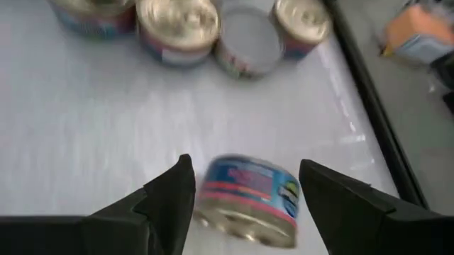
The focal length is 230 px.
Query: A person stands in front of the camera, facing it. Which of their hands, right or left, is farther from the gold lid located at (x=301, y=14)?
Result: right
Query: Panning which way, right or left, would be a mistake if you want the gold lid centred in the shot?
Result: left
